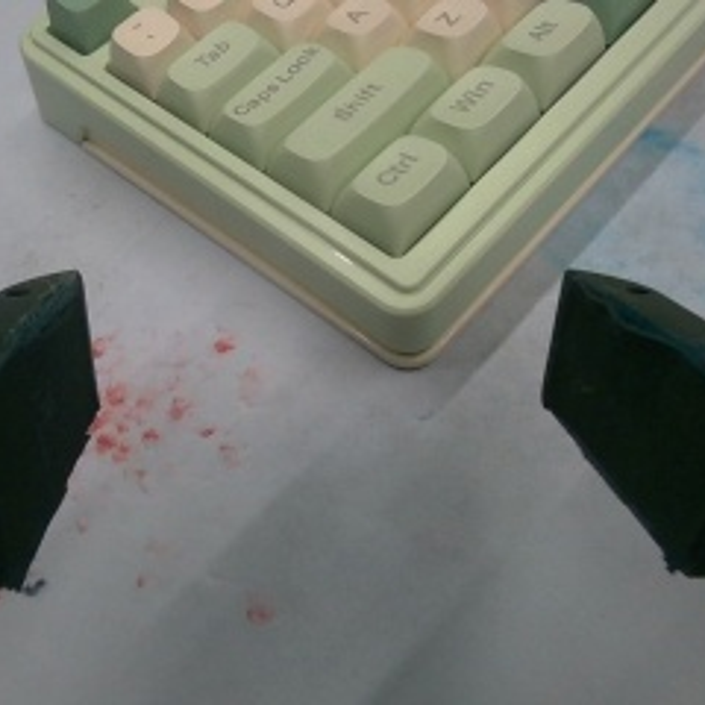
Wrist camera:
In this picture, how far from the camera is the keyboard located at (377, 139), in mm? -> 130
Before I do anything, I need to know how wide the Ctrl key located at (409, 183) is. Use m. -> 0.02
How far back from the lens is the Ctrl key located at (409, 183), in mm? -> 120
